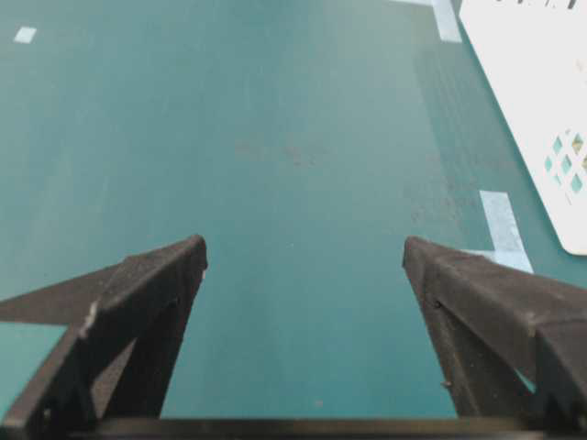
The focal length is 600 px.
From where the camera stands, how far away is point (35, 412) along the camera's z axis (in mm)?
78

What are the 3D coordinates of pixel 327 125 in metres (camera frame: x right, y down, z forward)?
(0.024, -0.068, 0.389)

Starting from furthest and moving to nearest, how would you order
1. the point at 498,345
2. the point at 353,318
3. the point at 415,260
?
the point at 353,318, the point at 415,260, the point at 498,345

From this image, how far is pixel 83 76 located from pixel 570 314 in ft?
1.191

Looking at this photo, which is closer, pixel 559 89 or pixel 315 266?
pixel 315 266

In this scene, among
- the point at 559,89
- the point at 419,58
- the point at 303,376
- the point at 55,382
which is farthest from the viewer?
the point at 419,58

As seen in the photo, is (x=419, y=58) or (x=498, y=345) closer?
(x=498, y=345)

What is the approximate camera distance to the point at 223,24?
0.452 m

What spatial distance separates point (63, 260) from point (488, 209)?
24.0cm

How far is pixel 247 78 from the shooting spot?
0.411m

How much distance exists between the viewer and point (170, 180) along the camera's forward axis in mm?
337

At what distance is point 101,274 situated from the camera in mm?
116

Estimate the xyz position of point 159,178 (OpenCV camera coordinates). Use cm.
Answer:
(-7.4, -2.9, 33.6)

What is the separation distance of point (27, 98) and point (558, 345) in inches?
14.16

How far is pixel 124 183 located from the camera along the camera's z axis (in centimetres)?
33.0

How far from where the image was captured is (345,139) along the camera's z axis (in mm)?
382

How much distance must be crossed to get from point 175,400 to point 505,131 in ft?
0.947

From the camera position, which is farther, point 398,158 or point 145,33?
point 145,33

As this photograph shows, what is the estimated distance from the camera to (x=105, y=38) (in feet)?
1.377

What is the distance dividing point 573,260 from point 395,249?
0.104m

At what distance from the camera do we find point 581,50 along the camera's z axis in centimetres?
46.3

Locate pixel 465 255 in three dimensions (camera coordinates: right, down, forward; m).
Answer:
(0.038, 0.006, 0.130)

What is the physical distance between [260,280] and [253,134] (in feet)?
0.372
